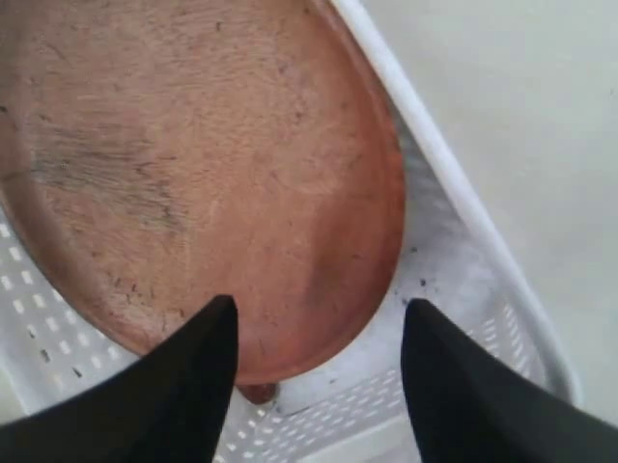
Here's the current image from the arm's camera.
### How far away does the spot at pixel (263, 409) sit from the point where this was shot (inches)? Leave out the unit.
8.5

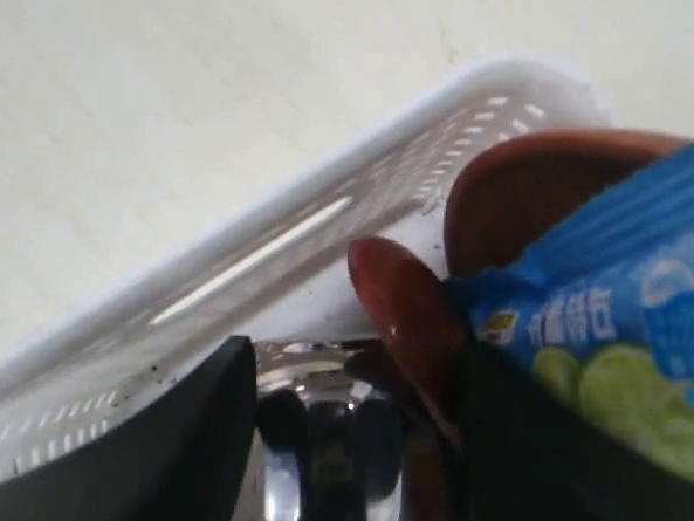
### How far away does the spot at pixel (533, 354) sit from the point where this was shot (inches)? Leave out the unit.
4.0

